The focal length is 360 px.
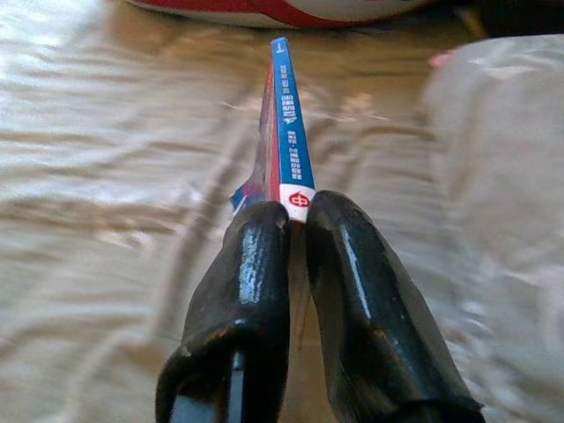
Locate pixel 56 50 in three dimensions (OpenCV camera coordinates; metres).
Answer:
(-0.353, -0.255, 0.572)

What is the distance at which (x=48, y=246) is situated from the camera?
1.118ft

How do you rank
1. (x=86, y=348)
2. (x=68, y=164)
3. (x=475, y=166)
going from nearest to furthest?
(x=86, y=348) < (x=475, y=166) < (x=68, y=164)

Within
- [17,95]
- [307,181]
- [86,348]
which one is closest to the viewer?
[307,181]

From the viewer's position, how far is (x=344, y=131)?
0.456m

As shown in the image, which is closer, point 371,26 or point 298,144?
point 298,144

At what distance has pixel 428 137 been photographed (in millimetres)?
434

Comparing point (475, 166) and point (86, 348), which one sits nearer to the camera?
point (86, 348)

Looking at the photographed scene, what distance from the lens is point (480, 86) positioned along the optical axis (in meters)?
0.370

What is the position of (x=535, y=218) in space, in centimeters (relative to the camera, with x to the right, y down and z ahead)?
(19.8, 0.7, 26.7)

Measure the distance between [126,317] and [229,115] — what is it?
288mm

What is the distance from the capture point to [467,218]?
1.045 feet

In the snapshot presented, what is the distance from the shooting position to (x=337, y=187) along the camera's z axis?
394mm

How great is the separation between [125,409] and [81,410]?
31mm

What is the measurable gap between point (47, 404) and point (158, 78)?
430mm

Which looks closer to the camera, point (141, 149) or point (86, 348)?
point (86, 348)

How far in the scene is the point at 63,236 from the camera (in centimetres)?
34.8

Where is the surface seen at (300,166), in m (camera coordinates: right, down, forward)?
(0.008, -0.014, 0.116)

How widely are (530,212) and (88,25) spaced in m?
0.715

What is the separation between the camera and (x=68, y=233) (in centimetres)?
35.0

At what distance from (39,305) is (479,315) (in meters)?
0.361

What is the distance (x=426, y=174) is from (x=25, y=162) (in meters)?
0.462

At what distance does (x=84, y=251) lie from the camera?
338 millimetres
